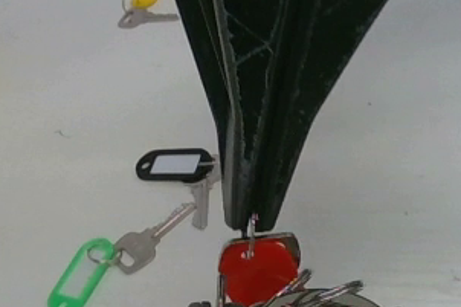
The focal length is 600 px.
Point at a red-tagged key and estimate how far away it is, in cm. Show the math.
Location: (254, 277)
Opposite edges: (224, 276), (298, 264)
Apparent span = √((298 - 224)² + (276 - 264)²) = 75 px
True span ≈ 2.0 cm
Distance = focal length · true span / apparent span = 600 · 2.0 / 75 = 16.0 cm
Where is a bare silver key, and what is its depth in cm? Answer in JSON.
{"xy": [135, 249], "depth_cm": 31.1}
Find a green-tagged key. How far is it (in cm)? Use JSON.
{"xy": [90, 261], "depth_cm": 31.4}
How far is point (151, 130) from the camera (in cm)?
37.3
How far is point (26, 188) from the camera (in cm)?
36.8
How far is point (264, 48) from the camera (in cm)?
12.1
